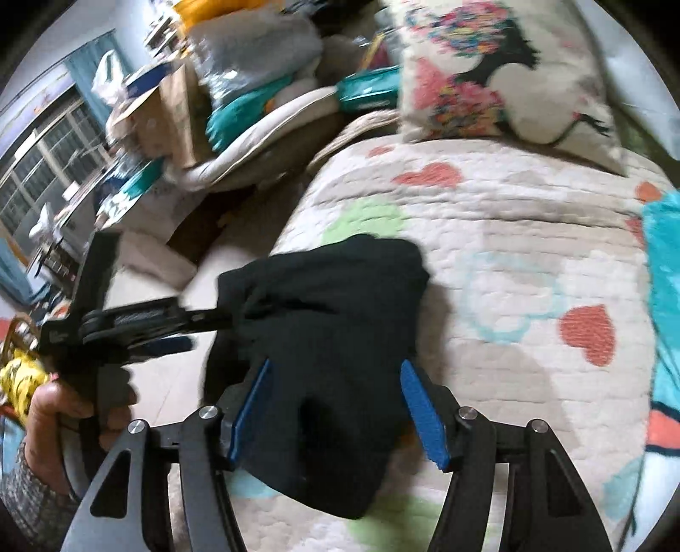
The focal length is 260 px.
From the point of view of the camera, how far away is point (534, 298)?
0.571 ft

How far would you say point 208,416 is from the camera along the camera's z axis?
0.072 meters

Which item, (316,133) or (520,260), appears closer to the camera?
(520,260)

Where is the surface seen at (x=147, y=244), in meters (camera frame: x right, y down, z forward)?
(-0.807, -0.204, 0.890)

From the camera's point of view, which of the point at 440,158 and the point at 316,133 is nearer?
the point at 440,158

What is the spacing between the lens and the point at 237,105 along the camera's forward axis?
47.5 cm

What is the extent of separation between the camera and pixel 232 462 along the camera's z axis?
0.199ft

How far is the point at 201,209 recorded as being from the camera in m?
1.061

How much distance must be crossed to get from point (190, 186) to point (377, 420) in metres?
0.819

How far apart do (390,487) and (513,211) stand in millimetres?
274

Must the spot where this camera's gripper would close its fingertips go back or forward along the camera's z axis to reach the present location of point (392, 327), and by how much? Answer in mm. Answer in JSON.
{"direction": "forward", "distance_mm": 29}

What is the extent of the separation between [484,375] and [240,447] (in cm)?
16.8

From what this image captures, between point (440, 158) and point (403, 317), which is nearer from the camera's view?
point (403, 317)

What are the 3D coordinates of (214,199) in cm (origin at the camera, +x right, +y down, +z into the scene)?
(-58.2, -44.1, 109.4)

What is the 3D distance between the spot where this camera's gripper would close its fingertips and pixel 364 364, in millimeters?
27

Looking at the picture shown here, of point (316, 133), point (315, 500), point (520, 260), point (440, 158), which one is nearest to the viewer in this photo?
point (315, 500)

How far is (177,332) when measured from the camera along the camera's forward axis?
0.577 ft

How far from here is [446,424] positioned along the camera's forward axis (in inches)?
2.78

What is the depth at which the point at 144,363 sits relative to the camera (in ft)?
2.800

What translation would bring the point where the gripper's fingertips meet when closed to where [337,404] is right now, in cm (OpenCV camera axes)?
(-0.1, 2.7, 0.9)

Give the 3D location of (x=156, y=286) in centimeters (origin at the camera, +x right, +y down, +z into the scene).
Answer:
(-97.2, -2.9, 117.0)

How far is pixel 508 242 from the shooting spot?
0.692ft

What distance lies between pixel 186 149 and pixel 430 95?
2.230 ft

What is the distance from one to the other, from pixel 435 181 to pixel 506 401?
260mm

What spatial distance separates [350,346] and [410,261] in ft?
0.240

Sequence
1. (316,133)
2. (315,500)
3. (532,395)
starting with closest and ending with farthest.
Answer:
1. (315,500)
2. (532,395)
3. (316,133)

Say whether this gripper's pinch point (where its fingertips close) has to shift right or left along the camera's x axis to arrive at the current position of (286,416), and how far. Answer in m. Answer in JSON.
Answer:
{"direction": "left", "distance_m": 0.030}
